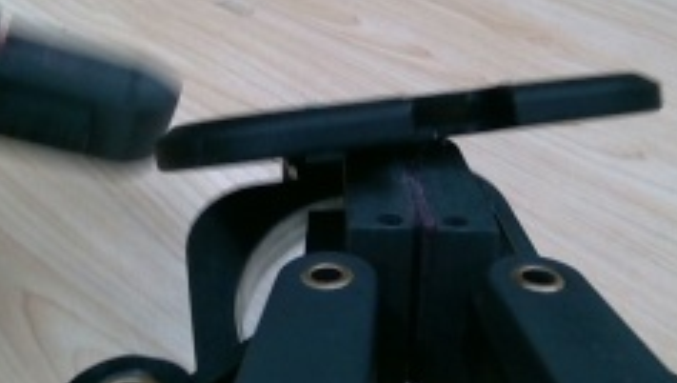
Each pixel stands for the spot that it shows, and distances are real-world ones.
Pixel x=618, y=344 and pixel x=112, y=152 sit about 5 inches from each other.
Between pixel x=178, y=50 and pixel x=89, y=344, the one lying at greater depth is pixel x=178, y=50.
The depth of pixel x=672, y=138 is 12 inches.
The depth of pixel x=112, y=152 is 6 inches.
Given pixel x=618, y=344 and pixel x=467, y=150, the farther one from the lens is pixel x=467, y=150.
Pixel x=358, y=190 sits 3 inches from the camera.
